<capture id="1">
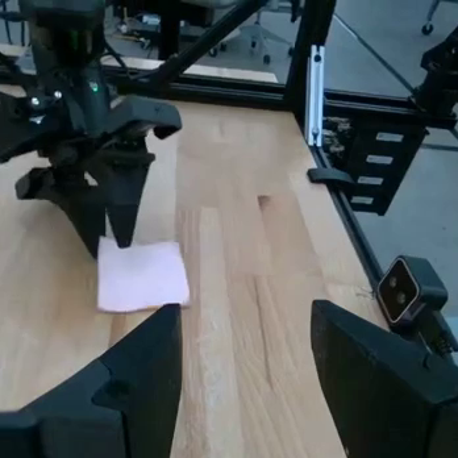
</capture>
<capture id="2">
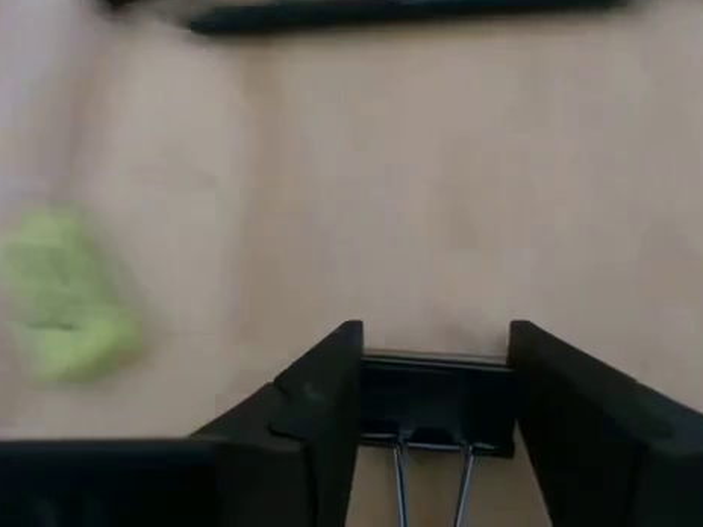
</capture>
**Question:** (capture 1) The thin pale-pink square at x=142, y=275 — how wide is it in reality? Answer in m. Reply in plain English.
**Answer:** A gripper closing on the thin pale-pink square at x=142, y=275 needs an opening of about 0.075 meters.

